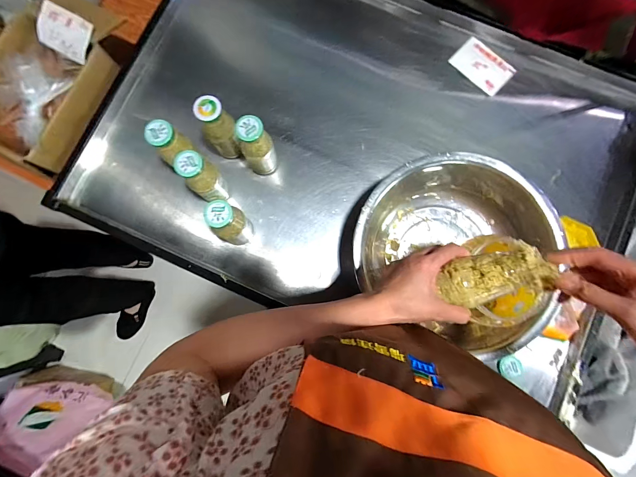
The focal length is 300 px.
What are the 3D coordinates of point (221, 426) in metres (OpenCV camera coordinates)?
(-0.062, 0.120, 0.191)

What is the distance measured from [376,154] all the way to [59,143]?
0.723 metres

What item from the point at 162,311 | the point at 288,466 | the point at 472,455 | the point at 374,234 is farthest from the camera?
the point at 162,311

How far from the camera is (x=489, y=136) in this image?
2.425ft

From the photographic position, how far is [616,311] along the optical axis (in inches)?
10.87

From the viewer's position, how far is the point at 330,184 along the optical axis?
2.315 ft

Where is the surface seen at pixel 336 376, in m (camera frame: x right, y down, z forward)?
(0.012, 0.088, 0.191)

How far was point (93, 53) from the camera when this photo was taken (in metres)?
0.675

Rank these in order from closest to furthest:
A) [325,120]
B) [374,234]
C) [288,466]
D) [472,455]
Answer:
1. [288,466]
2. [472,455]
3. [374,234]
4. [325,120]

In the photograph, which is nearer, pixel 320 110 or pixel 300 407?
pixel 300 407

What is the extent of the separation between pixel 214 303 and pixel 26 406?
2.521 feet

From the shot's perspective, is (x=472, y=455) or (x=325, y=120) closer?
(x=472, y=455)

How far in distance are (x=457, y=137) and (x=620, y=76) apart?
0.372 metres

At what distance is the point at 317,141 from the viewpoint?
707 mm

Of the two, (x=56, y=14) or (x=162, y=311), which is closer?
(x=56, y=14)

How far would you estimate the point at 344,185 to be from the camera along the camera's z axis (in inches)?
27.62

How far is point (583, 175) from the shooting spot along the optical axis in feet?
2.312

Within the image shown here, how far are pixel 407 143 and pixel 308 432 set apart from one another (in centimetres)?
69.0

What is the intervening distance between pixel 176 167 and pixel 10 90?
0.536 meters

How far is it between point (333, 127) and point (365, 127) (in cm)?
8.0

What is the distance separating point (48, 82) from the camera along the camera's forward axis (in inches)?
26.73

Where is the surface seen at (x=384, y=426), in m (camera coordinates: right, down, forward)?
(0.038, 0.108, 0.172)

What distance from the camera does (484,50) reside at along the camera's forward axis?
0.718 meters
